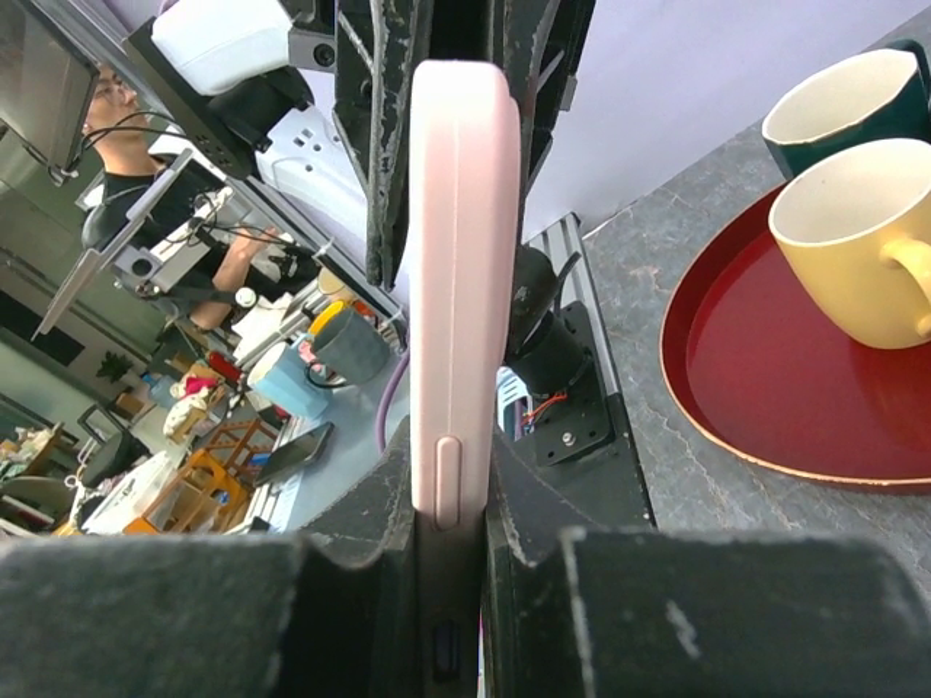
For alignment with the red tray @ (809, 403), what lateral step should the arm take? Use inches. right by 8.7
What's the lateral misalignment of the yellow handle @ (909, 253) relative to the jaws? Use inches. right by 8.3
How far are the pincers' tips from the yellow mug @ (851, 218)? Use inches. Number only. 12.1
